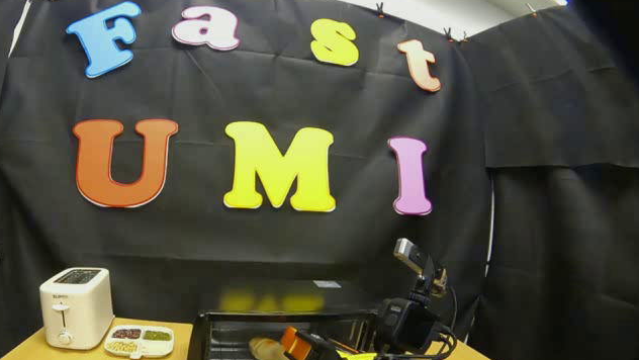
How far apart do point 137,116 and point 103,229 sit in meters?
0.400

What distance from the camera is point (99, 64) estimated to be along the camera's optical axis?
0.810m

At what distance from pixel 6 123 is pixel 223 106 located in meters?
0.695

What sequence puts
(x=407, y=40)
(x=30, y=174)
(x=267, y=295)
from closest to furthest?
(x=267, y=295), (x=30, y=174), (x=407, y=40)

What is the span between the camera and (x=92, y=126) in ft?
2.539

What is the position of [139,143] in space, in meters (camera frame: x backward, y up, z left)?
(-0.829, 0.141, 0.506)

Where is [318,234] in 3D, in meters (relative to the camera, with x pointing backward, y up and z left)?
(-0.978, -0.184, -0.001)

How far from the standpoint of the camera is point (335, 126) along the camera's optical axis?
1051 millimetres

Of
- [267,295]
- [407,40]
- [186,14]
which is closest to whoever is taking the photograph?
[267,295]

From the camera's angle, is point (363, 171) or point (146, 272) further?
point (363, 171)

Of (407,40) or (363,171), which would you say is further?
(407,40)

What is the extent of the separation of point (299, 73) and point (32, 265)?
1.115m

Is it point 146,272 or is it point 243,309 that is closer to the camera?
point 243,309

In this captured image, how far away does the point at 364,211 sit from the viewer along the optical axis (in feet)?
3.381

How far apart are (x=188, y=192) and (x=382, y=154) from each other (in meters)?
0.641

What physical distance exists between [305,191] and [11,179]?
2.977ft

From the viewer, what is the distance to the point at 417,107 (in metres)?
1.179

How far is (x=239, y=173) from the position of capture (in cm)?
92.6

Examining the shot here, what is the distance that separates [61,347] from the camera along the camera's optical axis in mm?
408

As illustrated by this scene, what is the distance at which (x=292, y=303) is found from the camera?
0.482 m

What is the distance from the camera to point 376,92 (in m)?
1.091

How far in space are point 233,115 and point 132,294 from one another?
2.256 ft

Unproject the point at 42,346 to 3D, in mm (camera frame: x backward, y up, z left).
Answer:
(-391, -380, 544)
